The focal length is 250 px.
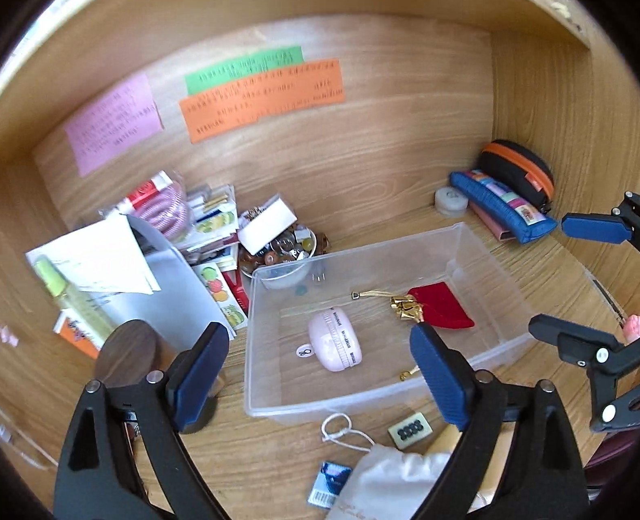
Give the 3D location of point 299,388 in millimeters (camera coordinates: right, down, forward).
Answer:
(-22, 135, 237)

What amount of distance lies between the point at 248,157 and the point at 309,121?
94 mm

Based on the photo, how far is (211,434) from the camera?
7.95 inches

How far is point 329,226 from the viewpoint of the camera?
39.9 cm

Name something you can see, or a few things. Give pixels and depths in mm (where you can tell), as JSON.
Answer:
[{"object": "tile", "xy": [410, 429], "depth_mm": 171}, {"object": "pink round case", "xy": [335, 341], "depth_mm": 207}, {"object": "clear plastic bin", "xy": [488, 364]}, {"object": "white drawstring bag", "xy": [385, 478]}, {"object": "red pouch", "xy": [442, 306], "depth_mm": 260}]

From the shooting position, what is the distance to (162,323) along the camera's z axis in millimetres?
257

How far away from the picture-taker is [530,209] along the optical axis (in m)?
0.287

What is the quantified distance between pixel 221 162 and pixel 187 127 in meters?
0.069

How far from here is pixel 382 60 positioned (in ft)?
0.840

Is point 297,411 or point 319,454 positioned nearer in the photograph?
point 297,411

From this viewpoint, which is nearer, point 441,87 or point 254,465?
point 254,465

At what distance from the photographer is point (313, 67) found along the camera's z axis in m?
0.245

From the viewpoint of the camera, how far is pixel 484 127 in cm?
35.8

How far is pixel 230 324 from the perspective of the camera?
294 mm

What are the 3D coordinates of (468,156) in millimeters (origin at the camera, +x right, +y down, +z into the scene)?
(288, -200, 393)

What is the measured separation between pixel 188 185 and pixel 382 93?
300 millimetres

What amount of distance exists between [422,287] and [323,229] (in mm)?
183

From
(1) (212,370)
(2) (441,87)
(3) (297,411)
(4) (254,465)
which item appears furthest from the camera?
(2) (441,87)
